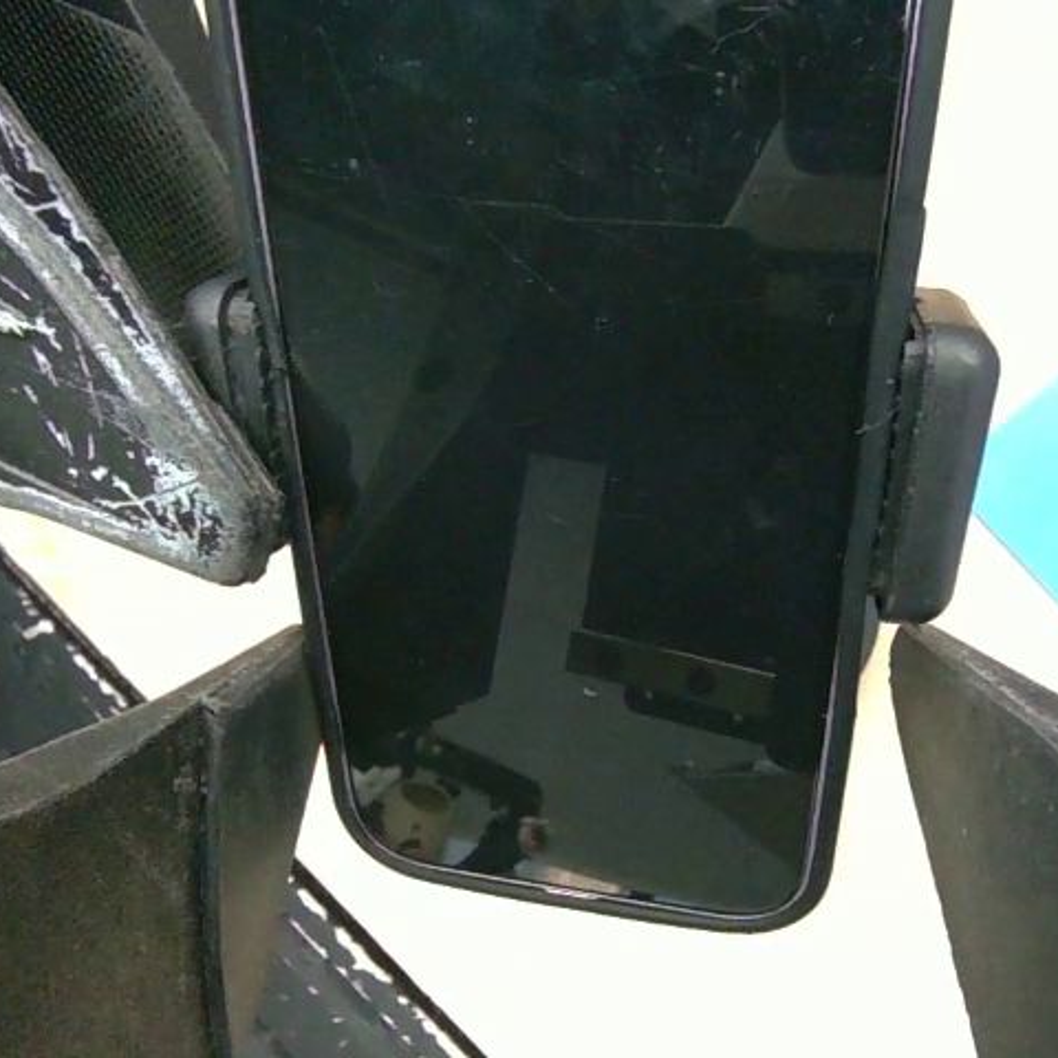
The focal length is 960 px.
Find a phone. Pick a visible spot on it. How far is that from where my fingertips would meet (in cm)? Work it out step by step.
Where the fingertips would meet: at (609, 643), depth: about 15.0 cm
Phone: at (585, 192), depth: about 9.5 cm
Ahead = object depth - fingertip depth = 9.5 - 15.0 = -5.5 cm
Right of the fingertips: about -0.2 cm
Down from the fingertips: about -5.0 cm
Distance = sqrt(ahead^2 + right^2 + down^2) = sqrt((-5.5)^2 + (-0.2)^2 + (-5.0)^2) = 7.4 cm
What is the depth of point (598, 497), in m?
0.110
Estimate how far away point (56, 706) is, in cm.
34.5
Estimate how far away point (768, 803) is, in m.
0.124
